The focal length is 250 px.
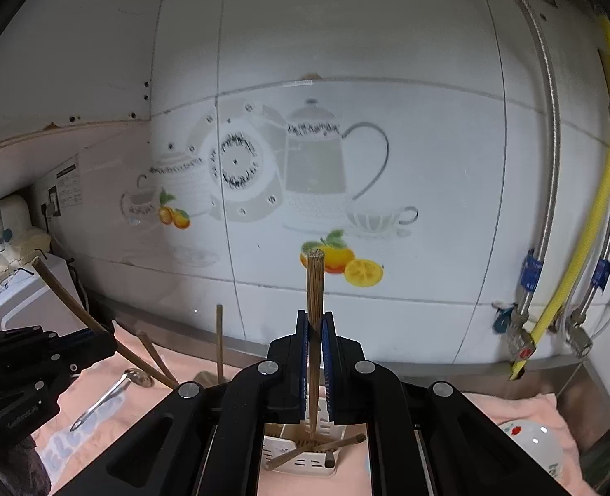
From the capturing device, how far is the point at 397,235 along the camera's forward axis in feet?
0.871

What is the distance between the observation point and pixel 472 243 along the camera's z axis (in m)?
0.243

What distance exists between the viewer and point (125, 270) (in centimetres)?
42.2

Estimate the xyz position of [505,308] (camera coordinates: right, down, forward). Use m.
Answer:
(0.263, 0.078, 0.249)

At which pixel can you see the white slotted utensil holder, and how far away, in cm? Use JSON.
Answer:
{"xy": [304, 459], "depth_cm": 22.6}

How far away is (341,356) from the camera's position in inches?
3.47

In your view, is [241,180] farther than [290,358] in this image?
Yes

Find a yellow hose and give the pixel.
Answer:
(597, 206)

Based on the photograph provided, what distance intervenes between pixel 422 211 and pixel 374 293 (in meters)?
0.115

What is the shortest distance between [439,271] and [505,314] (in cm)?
12.2

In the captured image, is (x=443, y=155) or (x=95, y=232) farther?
(x=95, y=232)

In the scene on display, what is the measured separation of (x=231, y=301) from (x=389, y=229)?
247mm

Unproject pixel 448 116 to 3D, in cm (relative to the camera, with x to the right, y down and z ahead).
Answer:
(14.4, -13.5, 20.3)

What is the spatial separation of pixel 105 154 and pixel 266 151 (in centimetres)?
33.3

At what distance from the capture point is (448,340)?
0.295 meters

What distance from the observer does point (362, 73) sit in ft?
0.690

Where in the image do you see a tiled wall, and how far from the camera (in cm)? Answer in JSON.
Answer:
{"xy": [270, 77], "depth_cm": 23.4}

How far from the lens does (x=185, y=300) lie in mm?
397

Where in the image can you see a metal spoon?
[105, 399]

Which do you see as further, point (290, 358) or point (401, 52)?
point (401, 52)

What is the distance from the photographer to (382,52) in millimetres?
195
